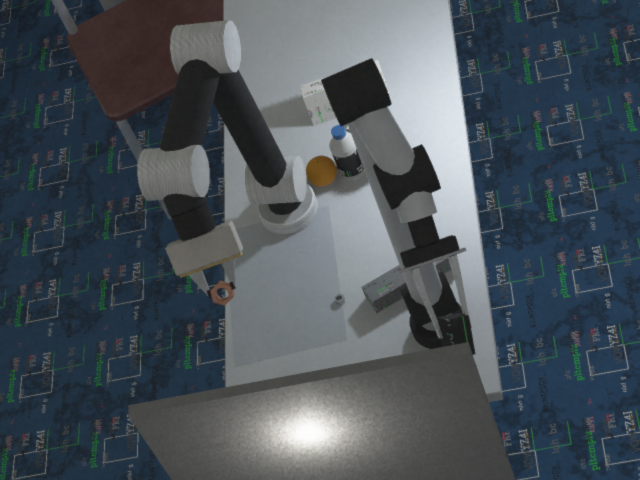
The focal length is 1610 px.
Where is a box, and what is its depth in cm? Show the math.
Pixel: (456, 330)
Edges: (441, 338), (471, 333)
Size in pixels = √((471 − 441)² + (338 − 333)²) = 30 px
Real size ≈ 5.3 cm
Depth = focal length × real size / size in pixels = 1610 × 5.3 / 30 = 284.4 cm
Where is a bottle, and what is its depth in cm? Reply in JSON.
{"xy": [345, 154], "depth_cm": 336.3}
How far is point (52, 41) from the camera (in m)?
5.289
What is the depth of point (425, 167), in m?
2.623
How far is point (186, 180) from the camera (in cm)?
289.7
